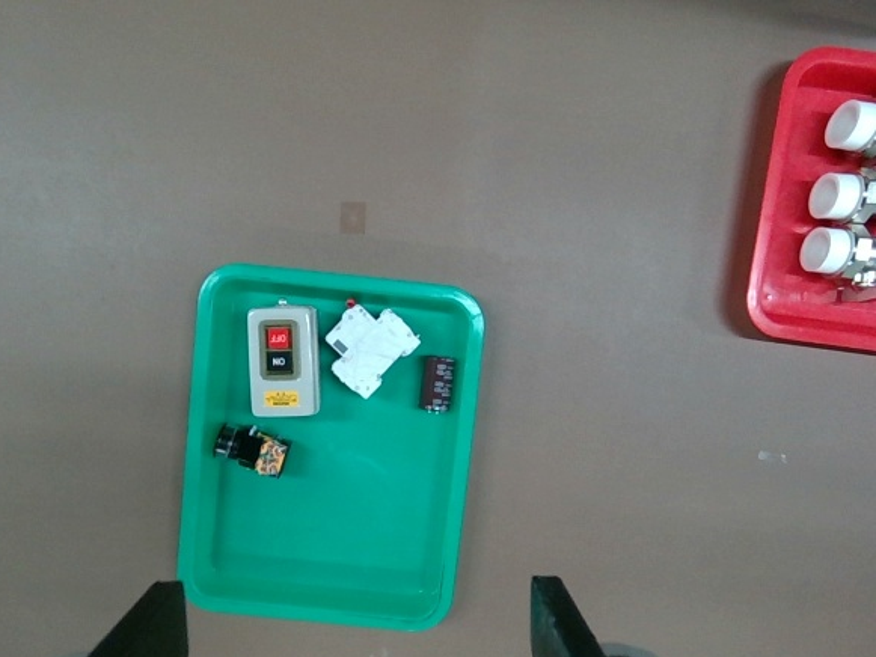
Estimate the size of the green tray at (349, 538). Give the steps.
Real size ≈ 33.0 cm
Edge pixels: (312, 619), (345, 274)
Apparent size = √((345 - 312)² + (619 - 274)²) = 347 px
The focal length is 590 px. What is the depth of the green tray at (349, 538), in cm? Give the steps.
Depth = focal length × real size / apparent size = 590 × 33.0 / 347 = 56.1 cm
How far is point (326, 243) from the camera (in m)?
0.551
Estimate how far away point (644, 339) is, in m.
0.560
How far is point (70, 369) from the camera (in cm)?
56.3
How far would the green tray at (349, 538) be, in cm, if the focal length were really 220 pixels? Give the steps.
Depth = focal length × real size / apparent size = 220 × 33.0 / 347 = 20.9 cm
